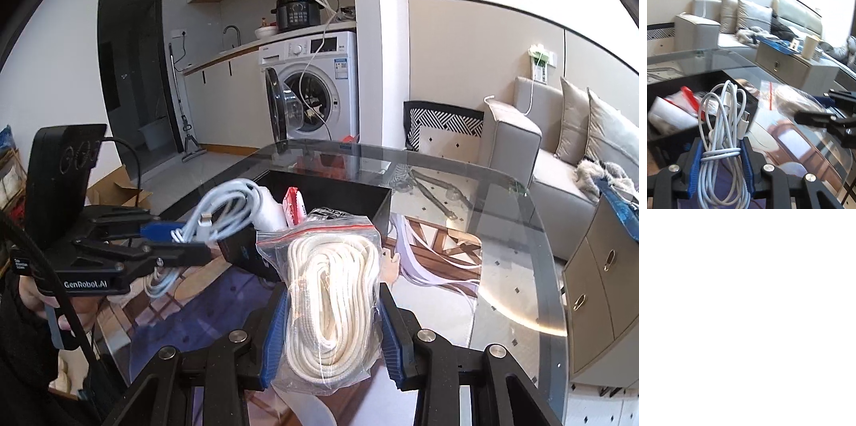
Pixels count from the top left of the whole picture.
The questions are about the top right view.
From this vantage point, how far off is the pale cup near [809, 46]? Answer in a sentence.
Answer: The camera is separated from the pale cup near [809, 46] by 28.4 in.
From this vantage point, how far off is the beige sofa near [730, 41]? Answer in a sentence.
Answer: The camera is separated from the beige sofa near [730, 41] by 45.7 in.
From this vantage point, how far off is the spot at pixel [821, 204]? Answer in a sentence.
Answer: The camera is separated from the spot at pixel [821, 204] by 2.2 in.
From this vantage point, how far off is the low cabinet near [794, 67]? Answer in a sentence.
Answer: The camera is separated from the low cabinet near [794, 67] by 30.9 in.
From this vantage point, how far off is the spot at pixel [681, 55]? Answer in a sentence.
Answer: The camera is separated from the spot at pixel [681, 55] by 19.8 in.
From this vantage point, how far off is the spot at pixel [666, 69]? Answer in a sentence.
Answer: The camera is separated from the spot at pixel [666, 69] by 16.5 in.
